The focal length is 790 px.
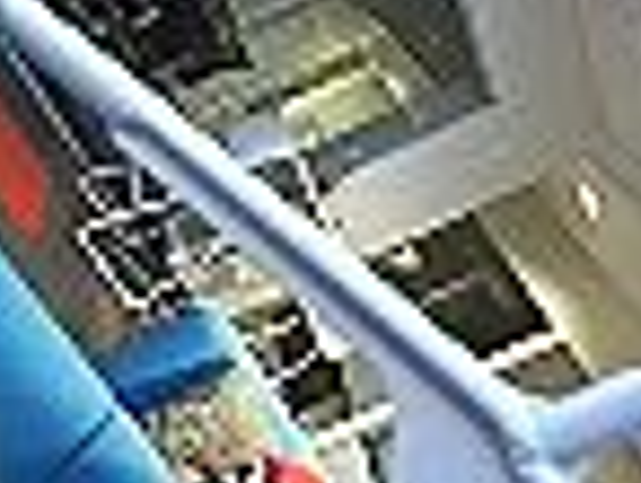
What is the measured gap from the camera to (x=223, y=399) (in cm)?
189.7

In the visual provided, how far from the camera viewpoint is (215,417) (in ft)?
6.232

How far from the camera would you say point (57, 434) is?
102.9cm

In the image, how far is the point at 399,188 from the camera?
13.512 ft

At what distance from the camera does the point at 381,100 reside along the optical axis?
417.4 centimetres

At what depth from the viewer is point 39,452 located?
1.022 meters

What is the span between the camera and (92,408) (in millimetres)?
1071

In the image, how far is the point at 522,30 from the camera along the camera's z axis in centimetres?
390.3
